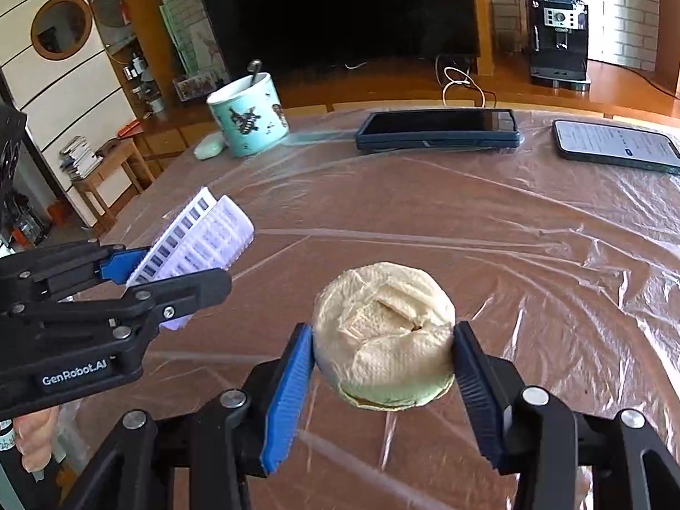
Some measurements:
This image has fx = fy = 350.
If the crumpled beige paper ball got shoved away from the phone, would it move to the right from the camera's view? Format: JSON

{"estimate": "no"}

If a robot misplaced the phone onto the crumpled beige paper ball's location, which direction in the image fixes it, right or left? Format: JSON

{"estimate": "right"}

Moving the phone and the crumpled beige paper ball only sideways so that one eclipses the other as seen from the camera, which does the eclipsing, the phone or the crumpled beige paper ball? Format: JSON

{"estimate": "the crumpled beige paper ball"}

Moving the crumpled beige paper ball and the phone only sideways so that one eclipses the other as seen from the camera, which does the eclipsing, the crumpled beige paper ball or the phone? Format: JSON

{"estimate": "the crumpled beige paper ball"}

